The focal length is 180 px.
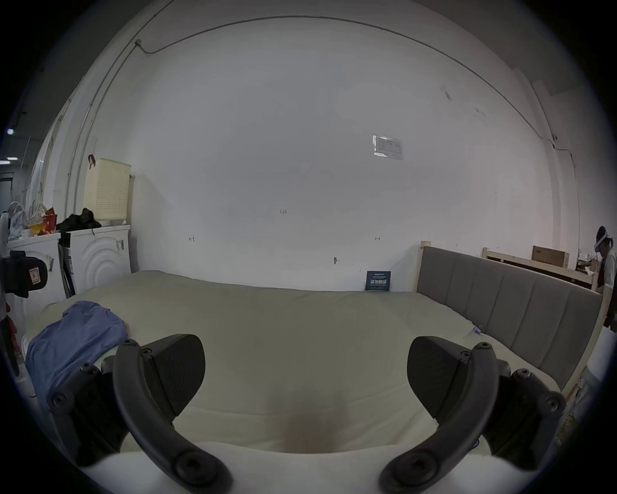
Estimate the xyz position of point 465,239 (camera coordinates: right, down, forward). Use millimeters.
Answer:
(1465, -79, 1295)

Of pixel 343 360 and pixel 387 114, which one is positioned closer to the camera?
pixel 343 360

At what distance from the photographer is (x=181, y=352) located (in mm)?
61

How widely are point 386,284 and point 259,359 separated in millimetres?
1051

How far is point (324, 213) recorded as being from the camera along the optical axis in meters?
1.135

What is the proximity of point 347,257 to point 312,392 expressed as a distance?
0.913 m

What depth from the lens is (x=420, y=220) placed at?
1.216m

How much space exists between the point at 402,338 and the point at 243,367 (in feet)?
1.786

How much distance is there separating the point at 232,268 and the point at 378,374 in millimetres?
1003

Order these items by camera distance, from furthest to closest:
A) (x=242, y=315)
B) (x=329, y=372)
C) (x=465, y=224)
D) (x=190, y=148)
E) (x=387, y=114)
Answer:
1. (x=465, y=224)
2. (x=387, y=114)
3. (x=190, y=148)
4. (x=242, y=315)
5. (x=329, y=372)

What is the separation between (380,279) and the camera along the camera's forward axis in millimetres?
1225

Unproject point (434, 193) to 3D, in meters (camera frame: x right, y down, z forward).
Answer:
(1.020, -0.439, 1.207)

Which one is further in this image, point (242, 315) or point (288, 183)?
point (288, 183)

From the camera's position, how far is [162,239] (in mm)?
1028

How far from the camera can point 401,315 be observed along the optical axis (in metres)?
0.745

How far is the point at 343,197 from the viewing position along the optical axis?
44.73 inches

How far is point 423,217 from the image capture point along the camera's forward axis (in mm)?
1216

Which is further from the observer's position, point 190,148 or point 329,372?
point 190,148

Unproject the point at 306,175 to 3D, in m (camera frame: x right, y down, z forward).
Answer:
(-0.014, -0.457, 1.096)

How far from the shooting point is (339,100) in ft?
3.440

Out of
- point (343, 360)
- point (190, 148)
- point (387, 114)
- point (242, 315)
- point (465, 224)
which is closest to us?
point (343, 360)

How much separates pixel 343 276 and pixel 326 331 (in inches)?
23.05

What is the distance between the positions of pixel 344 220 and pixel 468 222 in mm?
1286
